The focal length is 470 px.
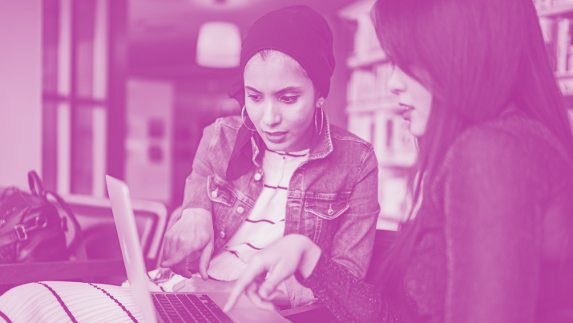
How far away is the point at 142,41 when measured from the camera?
6961mm

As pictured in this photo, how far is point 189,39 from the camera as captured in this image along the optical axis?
22.4 ft

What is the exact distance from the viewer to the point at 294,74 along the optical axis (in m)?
1.02

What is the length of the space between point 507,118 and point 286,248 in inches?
14.4

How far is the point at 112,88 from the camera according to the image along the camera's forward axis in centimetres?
372

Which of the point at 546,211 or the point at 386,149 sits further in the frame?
the point at 386,149

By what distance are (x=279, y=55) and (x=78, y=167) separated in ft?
10.0

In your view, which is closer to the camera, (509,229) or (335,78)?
(509,229)

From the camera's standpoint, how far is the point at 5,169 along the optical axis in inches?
121

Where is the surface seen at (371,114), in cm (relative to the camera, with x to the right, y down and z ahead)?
(70, -39, 385)

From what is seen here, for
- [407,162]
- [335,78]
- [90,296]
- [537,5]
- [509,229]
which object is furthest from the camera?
[335,78]

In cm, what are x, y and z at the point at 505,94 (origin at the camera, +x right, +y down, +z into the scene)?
(31, -10, 67)

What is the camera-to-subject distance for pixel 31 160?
10.4 feet

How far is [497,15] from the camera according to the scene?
2.18ft

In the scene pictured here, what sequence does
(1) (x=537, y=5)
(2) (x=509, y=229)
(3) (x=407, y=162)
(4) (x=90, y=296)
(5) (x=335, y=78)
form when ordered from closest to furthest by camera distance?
(2) (x=509, y=229) < (4) (x=90, y=296) < (1) (x=537, y=5) < (3) (x=407, y=162) < (5) (x=335, y=78)

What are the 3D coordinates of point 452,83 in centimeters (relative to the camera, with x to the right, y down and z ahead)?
(24, -11, 68)

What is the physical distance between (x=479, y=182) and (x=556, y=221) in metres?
0.12

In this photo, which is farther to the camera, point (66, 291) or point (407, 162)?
point (407, 162)

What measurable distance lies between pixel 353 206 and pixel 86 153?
3.05 m

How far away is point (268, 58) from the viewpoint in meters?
1.02

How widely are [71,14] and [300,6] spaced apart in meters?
2.88

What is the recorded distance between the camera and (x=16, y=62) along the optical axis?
310cm

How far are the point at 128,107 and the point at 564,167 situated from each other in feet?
28.3
